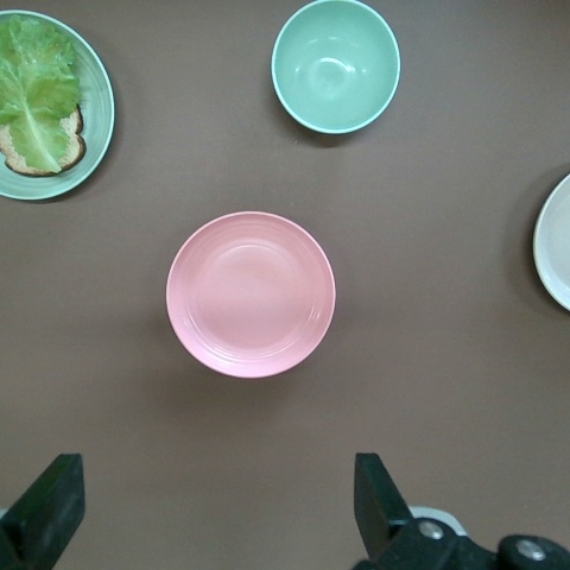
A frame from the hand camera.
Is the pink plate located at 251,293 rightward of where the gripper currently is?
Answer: yes
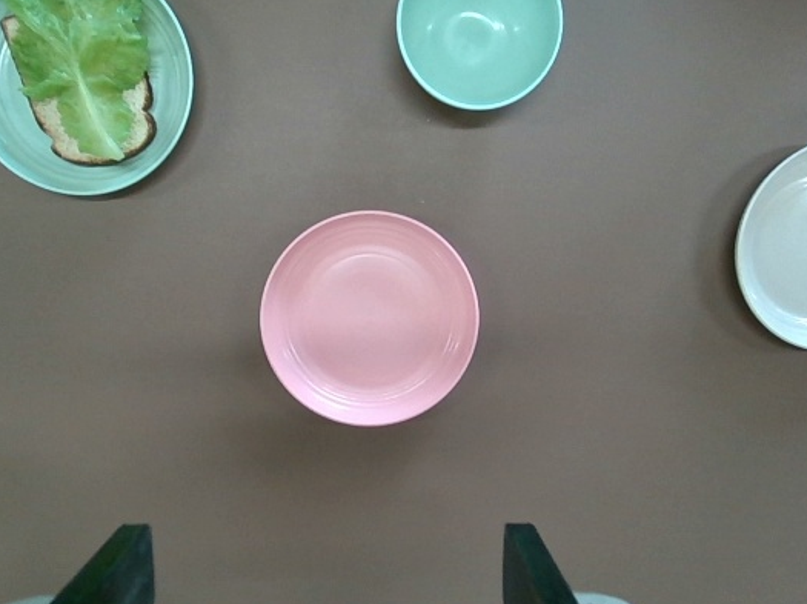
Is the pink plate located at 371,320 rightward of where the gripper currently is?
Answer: yes
